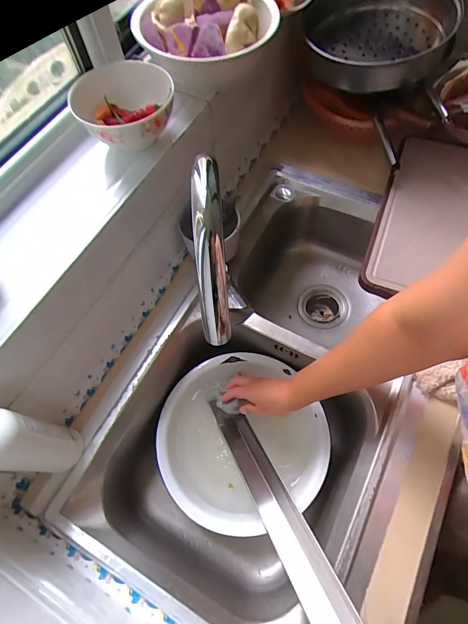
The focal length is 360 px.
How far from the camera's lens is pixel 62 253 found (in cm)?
61.0

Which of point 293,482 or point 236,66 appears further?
point 293,482

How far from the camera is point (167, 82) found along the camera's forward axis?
1.759 feet

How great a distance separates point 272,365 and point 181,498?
0.892 ft

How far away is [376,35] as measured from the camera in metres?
0.67

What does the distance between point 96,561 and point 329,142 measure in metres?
0.82

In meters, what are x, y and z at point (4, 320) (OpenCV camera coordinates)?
(-0.269, 0.010, 0.420)

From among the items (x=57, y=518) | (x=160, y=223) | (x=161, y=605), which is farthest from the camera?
(x=160, y=223)

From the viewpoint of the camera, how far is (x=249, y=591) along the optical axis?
1.807 ft

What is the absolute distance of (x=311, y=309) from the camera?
81.6 centimetres

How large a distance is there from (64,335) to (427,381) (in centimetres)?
53.2

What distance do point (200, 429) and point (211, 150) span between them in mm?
533

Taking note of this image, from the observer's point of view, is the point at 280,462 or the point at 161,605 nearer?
the point at 161,605

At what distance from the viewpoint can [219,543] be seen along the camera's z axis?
2.017 feet

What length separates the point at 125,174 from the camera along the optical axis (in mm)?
519

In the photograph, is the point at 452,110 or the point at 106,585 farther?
the point at 452,110

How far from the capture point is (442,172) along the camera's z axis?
0.69 meters

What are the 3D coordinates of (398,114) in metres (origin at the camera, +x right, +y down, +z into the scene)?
(0.310, -0.372, 0.673)

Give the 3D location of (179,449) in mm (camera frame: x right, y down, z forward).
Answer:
(-101, 253, 659)

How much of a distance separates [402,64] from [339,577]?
0.76 meters

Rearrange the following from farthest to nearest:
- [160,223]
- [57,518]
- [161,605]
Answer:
[160,223], [57,518], [161,605]

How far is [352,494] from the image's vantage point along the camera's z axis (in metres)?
0.51
